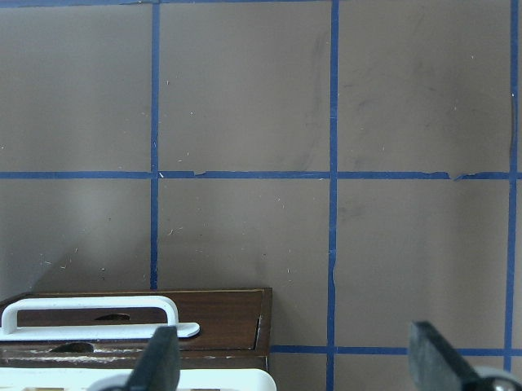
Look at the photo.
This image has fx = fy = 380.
* **left or right the handle near (103, 331):** Left
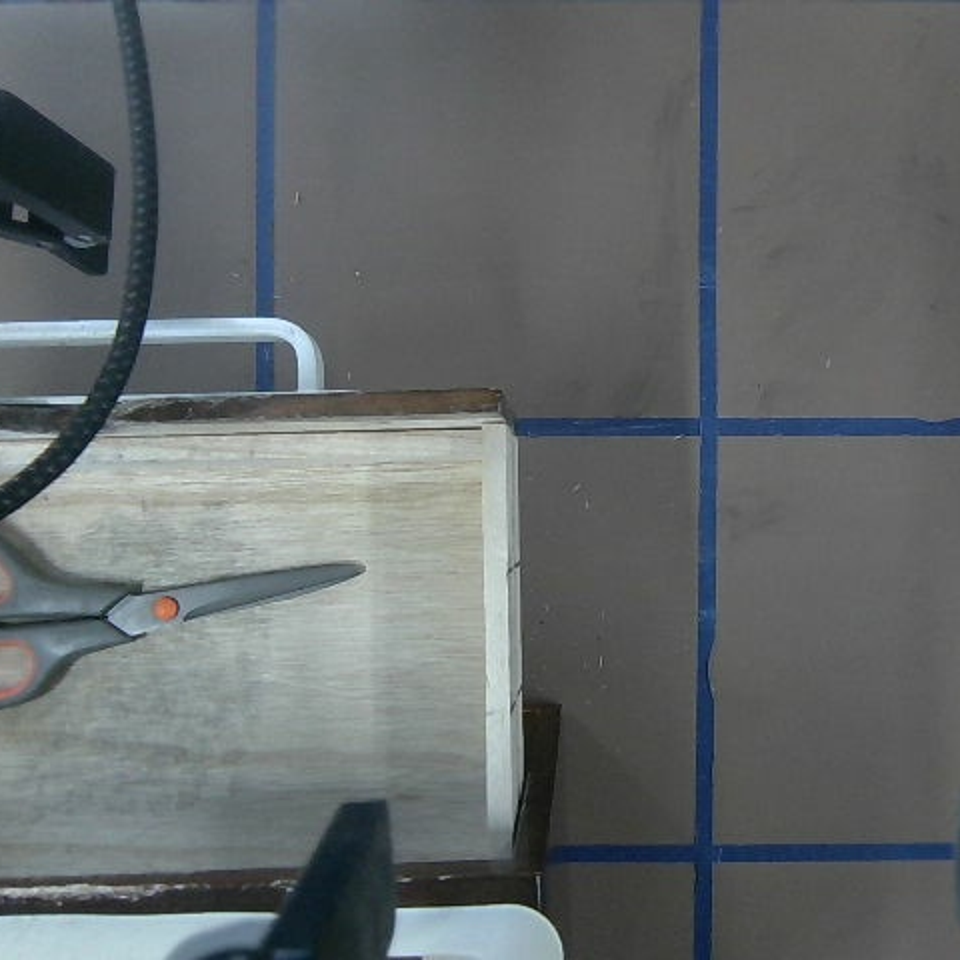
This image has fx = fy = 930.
* **left or right the handle near (5, 665):** Left
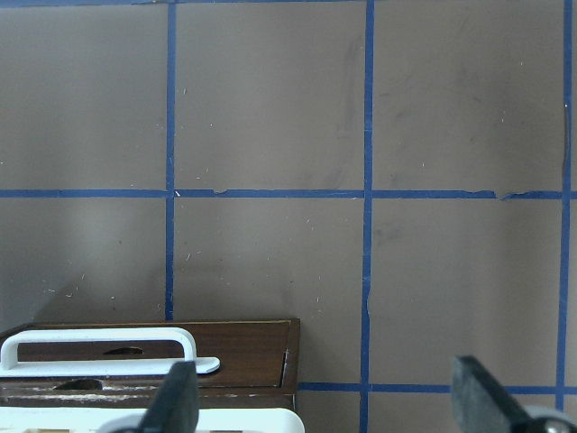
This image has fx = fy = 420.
* **left or right the handle near (13, 367):** Left
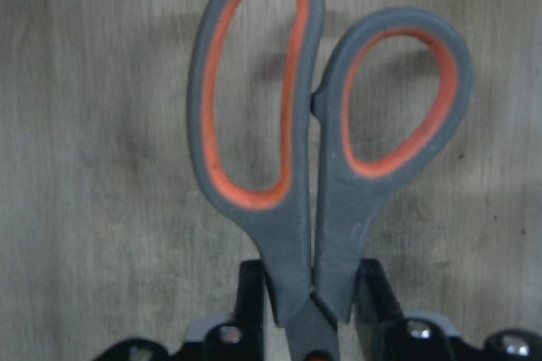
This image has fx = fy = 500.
* **left or right the handle near (272, 214):** Left
